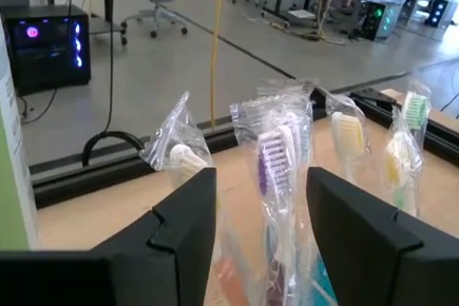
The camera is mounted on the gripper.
Input: Need the left-right offset of the wrapped purple toothbrush at pixel (273, 154) wrt the fingertips. Answer in millimetres.
Output: 8 millimetres to the right
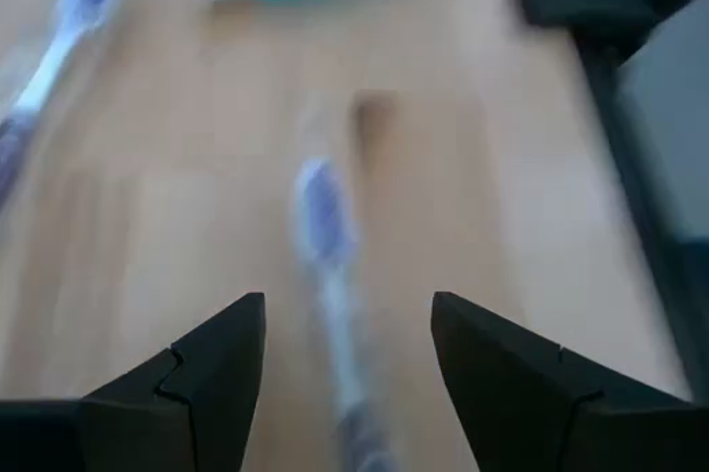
Input: Need the left-right offset of the purple brush at pixel (336, 308) wrt the fingertips. Answer in millimetres.
Output: 2 millimetres to the left
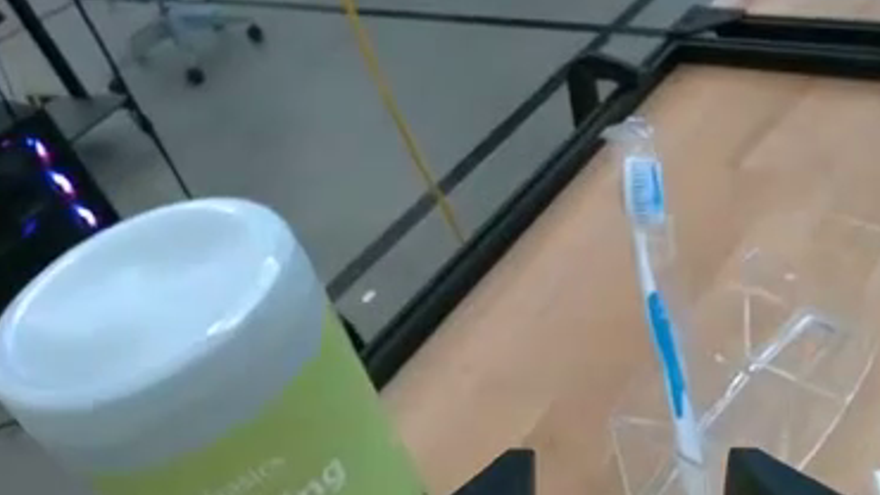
Input: Need the left-right offset of the blue toothbrush at pixel (660, 315) wrt the fingertips. Answer in millimetres.
Output: 37 millimetres to the right
